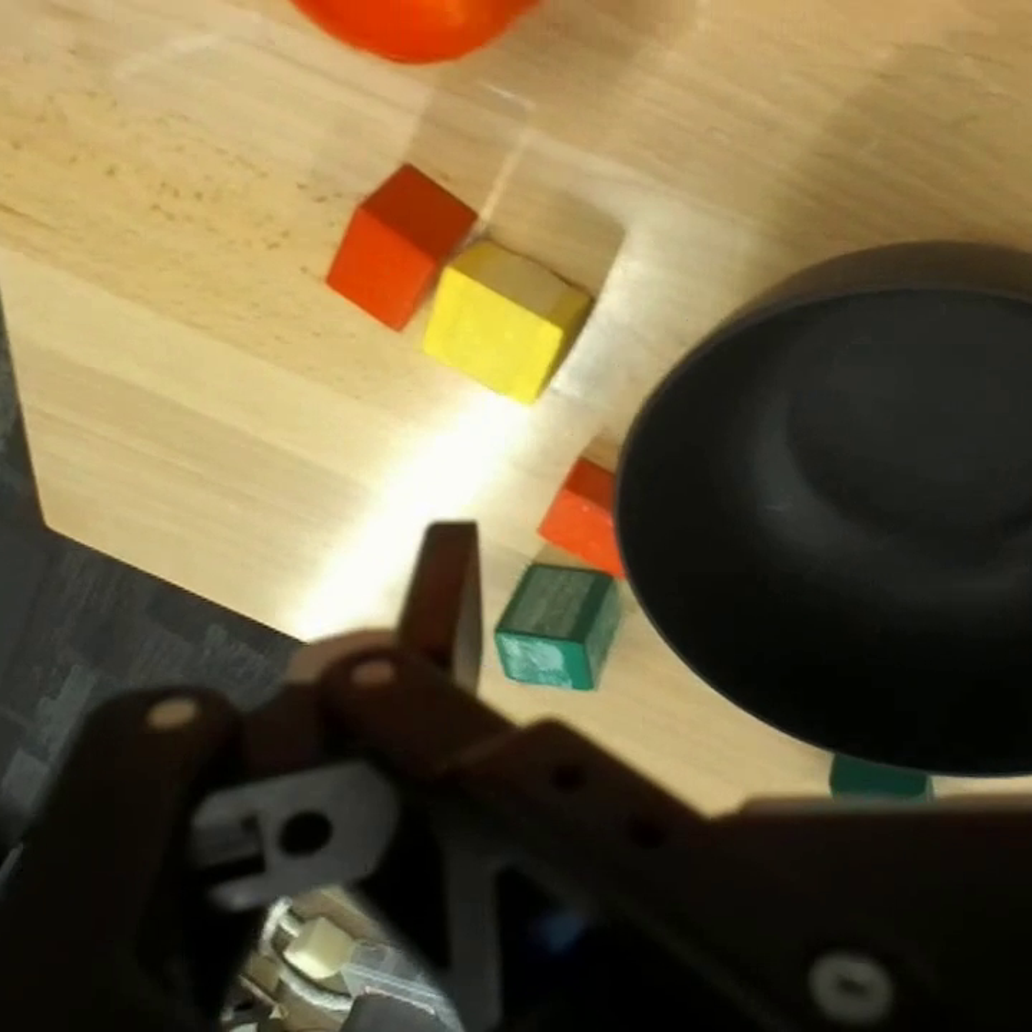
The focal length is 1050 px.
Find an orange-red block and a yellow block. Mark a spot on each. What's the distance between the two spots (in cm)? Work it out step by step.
Orange-red block: pixel (407, 227), depth ~ 30.9 cm
Yellow block: pixel (510, 310), depth ~ 30.8 cm
Difference across the image ~ 3.9 cm
Depth difference = 30.9 - 30.8 = 0.1 cm
Distance = sqrt(difference across the image**2 + depth difference**2) = sqrt(3.9**2 + 0.1**2) = 3.9 cm
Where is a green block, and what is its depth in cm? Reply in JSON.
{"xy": [555, 632], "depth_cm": 39.2}
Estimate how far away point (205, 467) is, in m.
0.45
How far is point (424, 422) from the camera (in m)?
0.39
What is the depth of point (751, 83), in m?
0.28
